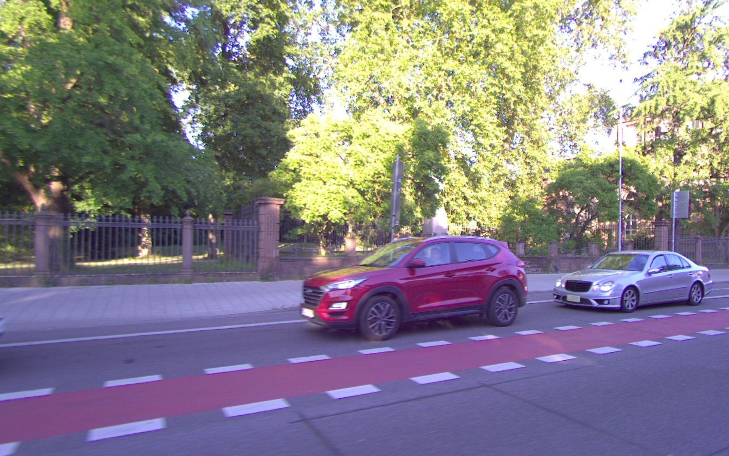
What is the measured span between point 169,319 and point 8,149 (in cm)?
769

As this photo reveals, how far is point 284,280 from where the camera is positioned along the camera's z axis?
48.9 feet

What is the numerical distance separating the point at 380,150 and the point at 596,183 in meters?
13.5

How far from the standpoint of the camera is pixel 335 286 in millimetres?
7069

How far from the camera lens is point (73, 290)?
12.3 meters

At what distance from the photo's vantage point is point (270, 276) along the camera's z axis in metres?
15.5

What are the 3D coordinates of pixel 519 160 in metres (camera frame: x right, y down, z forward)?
(14.22, -5.96, 40.76)

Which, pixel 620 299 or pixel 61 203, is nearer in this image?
pixel 620 299

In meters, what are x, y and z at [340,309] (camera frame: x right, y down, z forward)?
(-0.37, 1.20, 6.96)

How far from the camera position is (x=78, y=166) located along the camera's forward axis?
1470 cm

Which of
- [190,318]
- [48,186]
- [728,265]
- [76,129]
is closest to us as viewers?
[190,318]

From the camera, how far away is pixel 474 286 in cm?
804

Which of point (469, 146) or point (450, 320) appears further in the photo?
point (469, 146)

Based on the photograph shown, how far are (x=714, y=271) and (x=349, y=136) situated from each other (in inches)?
806

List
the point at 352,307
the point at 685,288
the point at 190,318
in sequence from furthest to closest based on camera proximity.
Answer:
the point at 685,288
the point at 190,318
the point at 352,307

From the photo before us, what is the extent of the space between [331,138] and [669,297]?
11953mm

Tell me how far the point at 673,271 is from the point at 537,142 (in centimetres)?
3250

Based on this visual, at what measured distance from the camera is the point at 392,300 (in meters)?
7.28

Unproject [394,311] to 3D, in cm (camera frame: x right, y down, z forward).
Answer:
(49, 130, 728)

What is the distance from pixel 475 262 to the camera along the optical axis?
26.6ft

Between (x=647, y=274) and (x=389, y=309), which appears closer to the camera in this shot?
(x=389, y=309)

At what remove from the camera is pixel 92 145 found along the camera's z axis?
520 inches

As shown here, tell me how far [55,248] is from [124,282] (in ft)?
13.1
